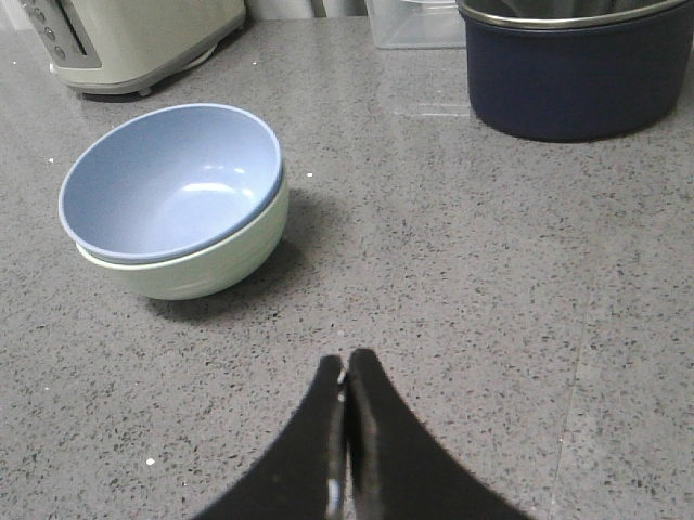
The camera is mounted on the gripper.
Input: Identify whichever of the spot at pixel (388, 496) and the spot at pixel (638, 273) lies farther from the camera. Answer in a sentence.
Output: The farther one is the spot at pixel (638, 273).
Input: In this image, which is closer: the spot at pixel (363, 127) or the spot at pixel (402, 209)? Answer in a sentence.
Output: The nearer one is the spot at pixel (402, 209).
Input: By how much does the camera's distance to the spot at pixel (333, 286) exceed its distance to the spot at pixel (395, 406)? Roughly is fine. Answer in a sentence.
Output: It's 24 cm deeper.
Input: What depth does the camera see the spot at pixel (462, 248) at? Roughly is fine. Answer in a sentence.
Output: It's 33 cm away.
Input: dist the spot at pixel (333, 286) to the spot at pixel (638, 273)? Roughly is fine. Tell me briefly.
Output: About 17 cm apart.
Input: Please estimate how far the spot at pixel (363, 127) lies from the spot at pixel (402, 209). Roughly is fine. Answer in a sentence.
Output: My estimate is 13 cm.
